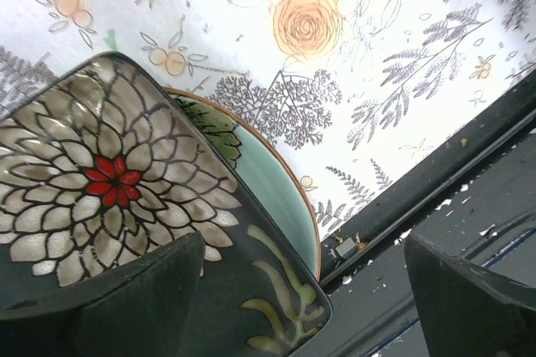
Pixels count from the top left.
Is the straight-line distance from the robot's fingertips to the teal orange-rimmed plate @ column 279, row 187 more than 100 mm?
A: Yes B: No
B

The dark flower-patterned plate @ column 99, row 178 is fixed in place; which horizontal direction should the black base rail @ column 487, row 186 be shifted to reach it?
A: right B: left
B

